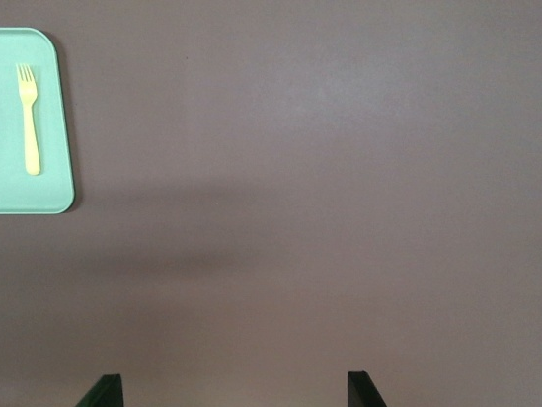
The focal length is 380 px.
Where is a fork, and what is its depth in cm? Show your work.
Position in the image: (27, 84)
Edge pixels: (25, 65), (35, 174)
Apparent size = √((35 - 25)² + (174 - 65)²) = 109 px
Real size ≈ 15.7 cm
Depth = focal length × real size / apparent size = 380 × 15.7 / 109 = 54.7 cm
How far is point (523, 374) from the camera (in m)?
0.679
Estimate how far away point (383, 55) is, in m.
0.538
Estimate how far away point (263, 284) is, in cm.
63.9
